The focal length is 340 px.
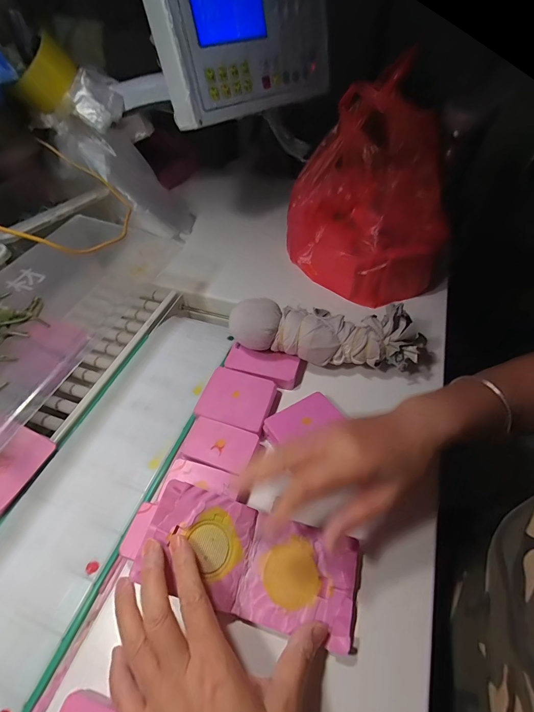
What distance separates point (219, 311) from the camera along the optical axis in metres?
0.526

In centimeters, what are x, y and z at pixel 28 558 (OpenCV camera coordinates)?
(-21.0, 17.8, 29.6)

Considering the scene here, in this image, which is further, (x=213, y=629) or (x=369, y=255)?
(x=369, y=255)

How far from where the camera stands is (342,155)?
1.461 ft

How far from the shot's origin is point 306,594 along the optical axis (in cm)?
26.9

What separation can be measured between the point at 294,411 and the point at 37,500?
267 mm

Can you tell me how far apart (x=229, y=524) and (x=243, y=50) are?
53.8 centimetres

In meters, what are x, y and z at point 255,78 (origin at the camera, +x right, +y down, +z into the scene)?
(-0.015, -0.369, 0.448)

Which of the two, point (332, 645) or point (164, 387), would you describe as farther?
point (164, 387)

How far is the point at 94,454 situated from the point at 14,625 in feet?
0.462

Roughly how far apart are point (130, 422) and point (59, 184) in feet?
1.526

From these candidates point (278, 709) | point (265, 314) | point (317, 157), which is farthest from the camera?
point (317, 157)

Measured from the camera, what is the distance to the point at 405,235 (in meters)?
0.440

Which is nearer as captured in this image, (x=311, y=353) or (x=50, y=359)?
(x=311, y=353)

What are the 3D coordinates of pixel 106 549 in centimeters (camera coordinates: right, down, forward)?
(-14.3, 17.2, 29.9)

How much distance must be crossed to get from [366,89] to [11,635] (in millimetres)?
581

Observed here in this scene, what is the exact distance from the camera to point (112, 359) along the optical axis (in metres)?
0.449

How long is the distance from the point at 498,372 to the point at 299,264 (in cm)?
33.3

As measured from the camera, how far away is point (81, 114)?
1.553 ft

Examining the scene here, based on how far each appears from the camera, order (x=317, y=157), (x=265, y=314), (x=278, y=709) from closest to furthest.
(x=278, y=709) → (x=265, y=314) → (x=317, y=157)

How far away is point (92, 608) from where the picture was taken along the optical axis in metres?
0.278

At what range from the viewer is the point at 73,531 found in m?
0.308

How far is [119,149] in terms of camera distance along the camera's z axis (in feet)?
1.753
